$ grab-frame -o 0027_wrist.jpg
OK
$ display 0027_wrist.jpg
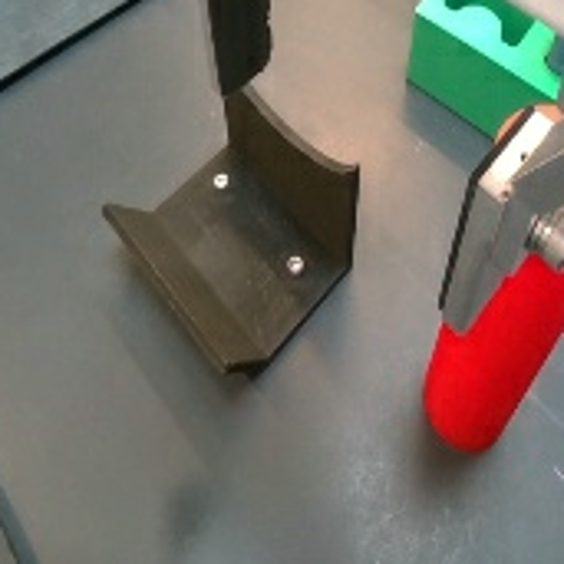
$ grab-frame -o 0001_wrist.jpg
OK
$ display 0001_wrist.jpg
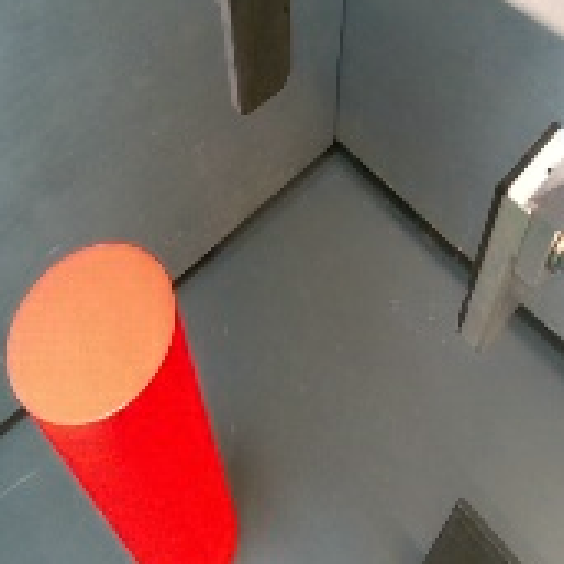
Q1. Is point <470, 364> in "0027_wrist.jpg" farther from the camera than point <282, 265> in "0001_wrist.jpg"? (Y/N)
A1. N

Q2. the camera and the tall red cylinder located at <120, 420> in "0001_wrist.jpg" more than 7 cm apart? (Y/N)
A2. Y

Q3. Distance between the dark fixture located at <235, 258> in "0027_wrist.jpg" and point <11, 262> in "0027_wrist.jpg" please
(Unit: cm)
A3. 15.4 cm

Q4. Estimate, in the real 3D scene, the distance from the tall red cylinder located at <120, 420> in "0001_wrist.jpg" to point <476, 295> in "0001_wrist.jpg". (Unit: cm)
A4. 10.1 cm

